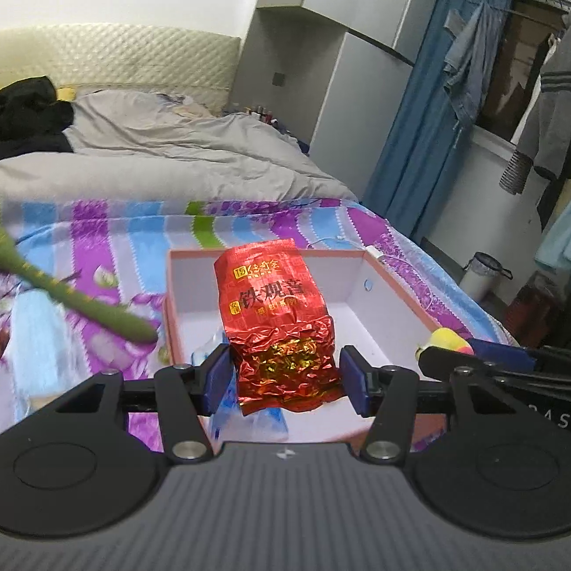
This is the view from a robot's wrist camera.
What width must the gripper clear to close on the red foil pouch near 279,328? Roughly is fine. Tell me briefly.
Answer: Around 5cm, I'd say.
What's the distance from my viewpoint to the red foil pouch near 279,328? Roughly is fine. Answer in a sentence.
Answer: The depth is 15cm.
